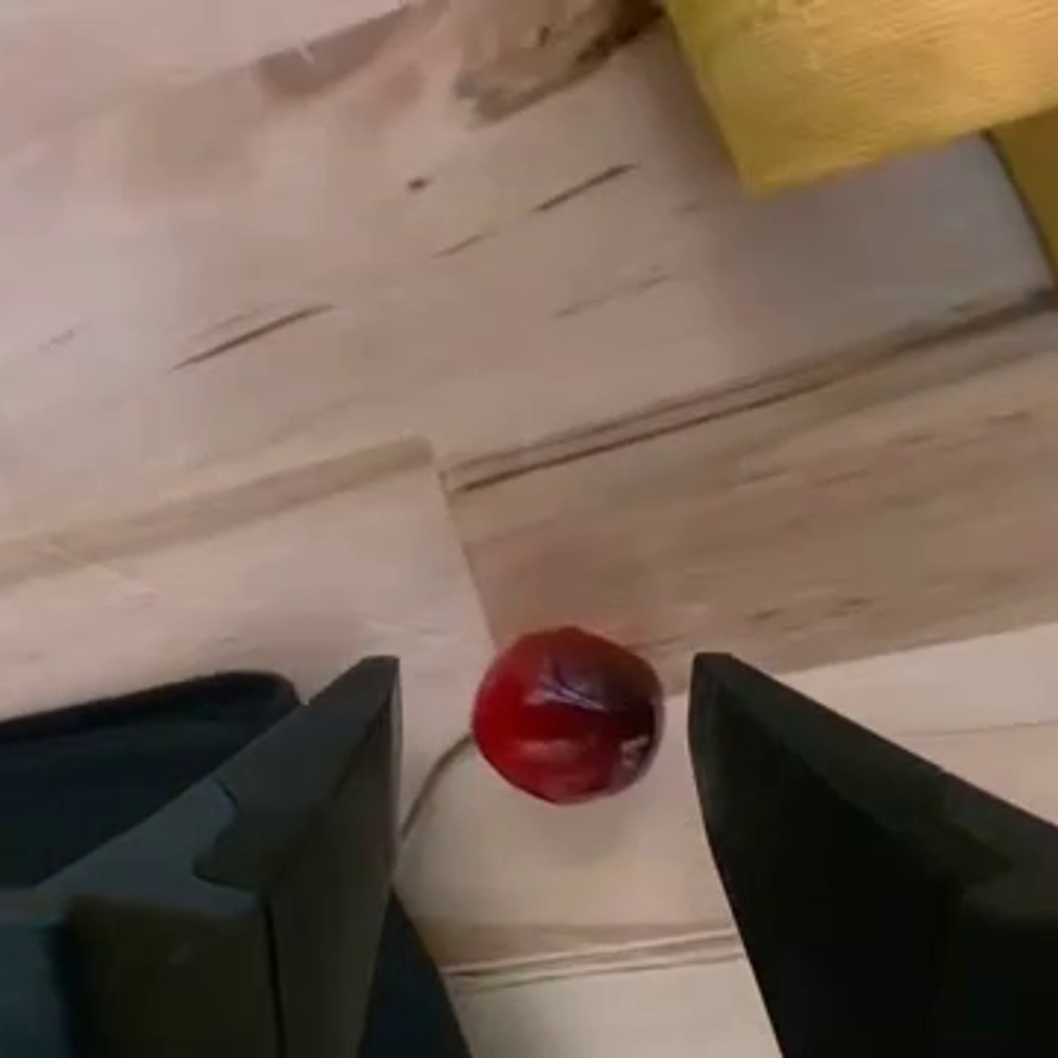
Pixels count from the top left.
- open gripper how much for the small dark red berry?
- 22 mm
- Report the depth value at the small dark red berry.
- 110 mm
